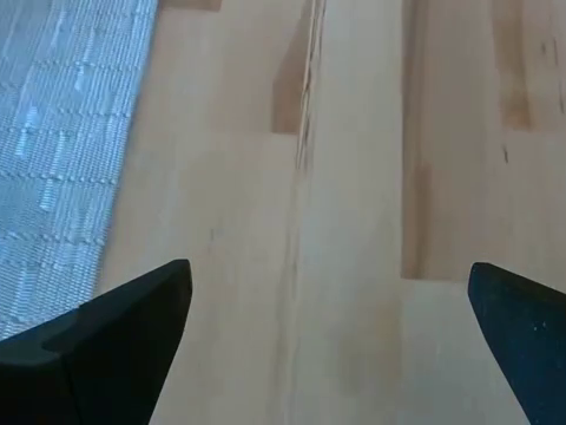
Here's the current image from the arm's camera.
The camera is separated from the point at column 277, row 280 by 0.14m.
From the viewpoint of this photo, the point at column 100, row 252 is 0.15m away.
The direct distance between the point at column 211, row 341 and the point at column 448, row 121 works out to 0.13m.
The actual distance between the point at column 197, row 296 and the point at column 277, row 280 is close to 0.03m.
Of the point at column 84, row 104 and the point at column 211, row 341, the camera is farther from the point at column 84, row 104.
The picture puts the point at column 448, row 121 at a depth of 0.16m.
